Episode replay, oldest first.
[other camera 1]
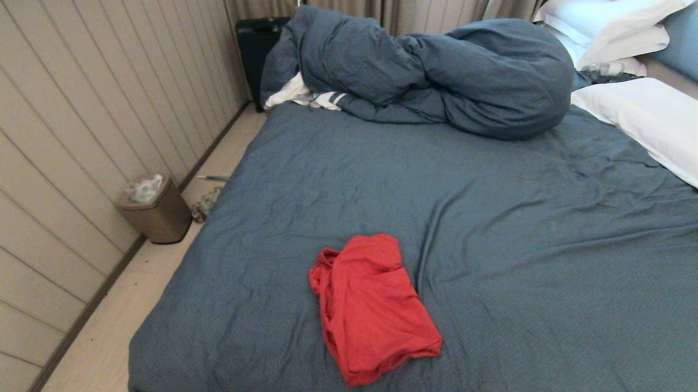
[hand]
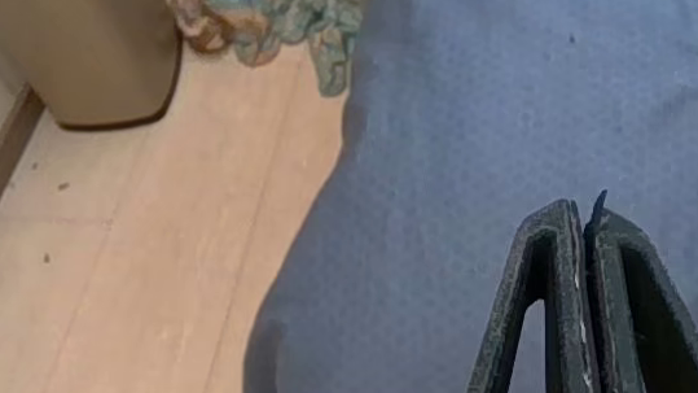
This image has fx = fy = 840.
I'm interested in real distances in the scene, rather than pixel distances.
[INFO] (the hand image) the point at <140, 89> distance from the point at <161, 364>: 47 cm
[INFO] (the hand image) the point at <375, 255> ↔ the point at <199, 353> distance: 84 cm
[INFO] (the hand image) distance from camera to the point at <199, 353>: 122 cm
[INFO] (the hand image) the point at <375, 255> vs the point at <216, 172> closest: the point at <375, 255>
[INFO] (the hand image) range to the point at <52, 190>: 150 cm
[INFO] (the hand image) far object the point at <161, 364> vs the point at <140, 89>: the point at <140, 89>
